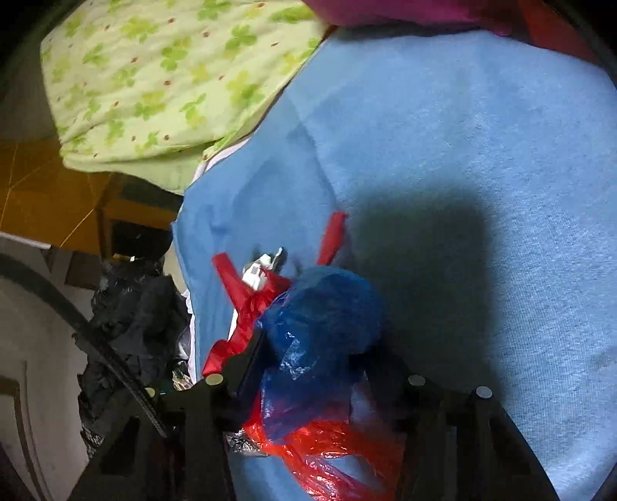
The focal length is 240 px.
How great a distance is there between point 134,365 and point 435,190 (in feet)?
2.74

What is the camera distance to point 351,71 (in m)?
0.20

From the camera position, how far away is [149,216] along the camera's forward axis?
76.1cm

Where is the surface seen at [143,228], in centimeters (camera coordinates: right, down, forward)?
(-71.4, -18.3, 80.1)

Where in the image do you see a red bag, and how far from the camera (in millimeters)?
(328, 451), 93 millimeters

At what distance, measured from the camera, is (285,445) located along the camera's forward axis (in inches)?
4.24

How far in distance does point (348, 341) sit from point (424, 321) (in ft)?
0.15

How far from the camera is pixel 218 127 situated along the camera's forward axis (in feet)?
1.74

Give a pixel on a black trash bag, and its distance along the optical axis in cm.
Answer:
(130,320), 57.4 cm

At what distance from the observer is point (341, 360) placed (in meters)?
0.09

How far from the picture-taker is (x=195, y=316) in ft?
1.80

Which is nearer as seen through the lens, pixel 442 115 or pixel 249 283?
pixel 442 115

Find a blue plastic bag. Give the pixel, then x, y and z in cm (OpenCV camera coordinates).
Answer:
[324, 328], at (0.5, 2.3, 9.5)

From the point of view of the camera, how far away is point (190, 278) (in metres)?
0.57

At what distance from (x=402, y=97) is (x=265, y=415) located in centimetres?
22.6

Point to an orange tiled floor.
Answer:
(42,192)

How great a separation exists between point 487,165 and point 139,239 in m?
1.15

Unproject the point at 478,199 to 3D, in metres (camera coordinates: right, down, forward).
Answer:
(0.084, -0.037, 0.095)

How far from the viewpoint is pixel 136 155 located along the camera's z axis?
569 mm

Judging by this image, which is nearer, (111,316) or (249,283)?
(249,283)

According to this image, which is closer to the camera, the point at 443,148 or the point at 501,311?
the point at 501,311
